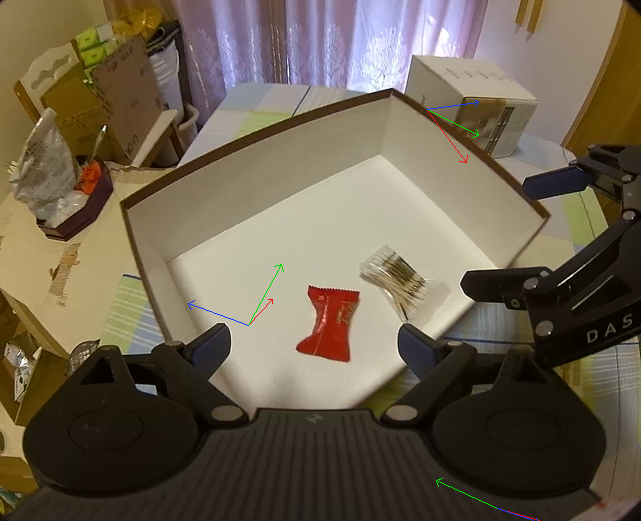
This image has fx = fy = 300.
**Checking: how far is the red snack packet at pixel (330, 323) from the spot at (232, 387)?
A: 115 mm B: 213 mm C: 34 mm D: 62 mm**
A

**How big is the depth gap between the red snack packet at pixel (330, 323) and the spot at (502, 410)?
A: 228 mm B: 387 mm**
A

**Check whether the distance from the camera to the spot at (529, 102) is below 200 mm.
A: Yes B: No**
B

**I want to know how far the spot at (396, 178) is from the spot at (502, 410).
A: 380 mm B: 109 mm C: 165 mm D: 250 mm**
A

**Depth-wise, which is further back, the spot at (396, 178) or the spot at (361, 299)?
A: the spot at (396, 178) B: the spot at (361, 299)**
A

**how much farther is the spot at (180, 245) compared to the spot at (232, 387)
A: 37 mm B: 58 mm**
B

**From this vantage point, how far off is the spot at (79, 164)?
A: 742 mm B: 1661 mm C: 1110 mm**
A

